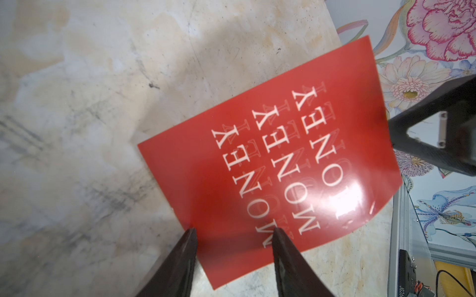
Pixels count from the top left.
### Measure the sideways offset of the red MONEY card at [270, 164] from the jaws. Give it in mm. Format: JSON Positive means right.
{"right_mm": 20}

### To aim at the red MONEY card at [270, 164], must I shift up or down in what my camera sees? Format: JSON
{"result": "up"}

